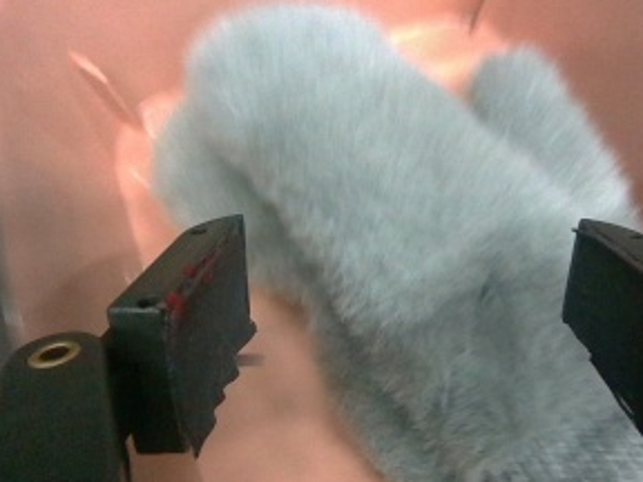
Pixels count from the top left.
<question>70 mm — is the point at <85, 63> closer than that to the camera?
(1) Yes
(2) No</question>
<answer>(2) No</answer>
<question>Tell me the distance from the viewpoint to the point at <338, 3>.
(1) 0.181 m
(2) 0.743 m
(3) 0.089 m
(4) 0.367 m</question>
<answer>(1) 0.181 m</answer>
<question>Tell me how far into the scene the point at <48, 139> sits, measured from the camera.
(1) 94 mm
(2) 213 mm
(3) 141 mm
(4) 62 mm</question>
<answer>(3) 141 mm</answer>
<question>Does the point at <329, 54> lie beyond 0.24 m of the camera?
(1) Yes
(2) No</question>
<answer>(2) No</answer>
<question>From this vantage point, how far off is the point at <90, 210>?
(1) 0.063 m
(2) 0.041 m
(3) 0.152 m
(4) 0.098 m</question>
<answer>(3) 0.152 m</answer>
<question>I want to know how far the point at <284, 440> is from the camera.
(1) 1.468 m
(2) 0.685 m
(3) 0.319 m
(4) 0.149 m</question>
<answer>(4) 0.149 m</answer>
